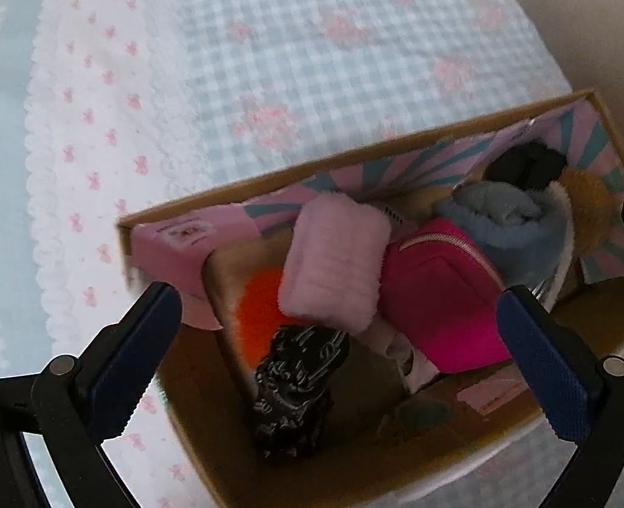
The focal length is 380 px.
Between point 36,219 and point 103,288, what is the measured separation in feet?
0.317

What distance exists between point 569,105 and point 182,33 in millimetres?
350

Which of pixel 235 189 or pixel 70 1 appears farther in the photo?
pixel 70 1

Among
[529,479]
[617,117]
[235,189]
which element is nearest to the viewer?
[235,189]

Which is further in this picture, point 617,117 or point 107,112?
point 617,117

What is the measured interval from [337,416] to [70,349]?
222 millimetres

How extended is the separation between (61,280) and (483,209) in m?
0.333

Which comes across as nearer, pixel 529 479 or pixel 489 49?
pixel 529 479

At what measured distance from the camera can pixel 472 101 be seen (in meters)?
0.308

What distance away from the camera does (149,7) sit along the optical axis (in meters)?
0.298

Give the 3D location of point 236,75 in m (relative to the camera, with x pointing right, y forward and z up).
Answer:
(-0.069, 0.298, 0.154)

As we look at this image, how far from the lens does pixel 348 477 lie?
176 millimetres

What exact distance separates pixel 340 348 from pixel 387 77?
0.243 metres

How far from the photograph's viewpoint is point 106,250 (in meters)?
0.277

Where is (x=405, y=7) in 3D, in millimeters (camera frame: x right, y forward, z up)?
(95, 317, 252)

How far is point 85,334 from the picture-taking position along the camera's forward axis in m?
0.267

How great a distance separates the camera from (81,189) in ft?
0.916

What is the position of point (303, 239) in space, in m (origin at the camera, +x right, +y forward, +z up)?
(-0.005, 0.206, 0.008)

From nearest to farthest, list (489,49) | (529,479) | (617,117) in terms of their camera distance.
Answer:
(529,479) < (489,49) < (617,117)

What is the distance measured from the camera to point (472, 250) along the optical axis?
198 millimetres

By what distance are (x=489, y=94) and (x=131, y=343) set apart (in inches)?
14.18

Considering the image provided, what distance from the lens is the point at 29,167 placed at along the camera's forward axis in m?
0.276

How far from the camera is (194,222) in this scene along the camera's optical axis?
0.198m
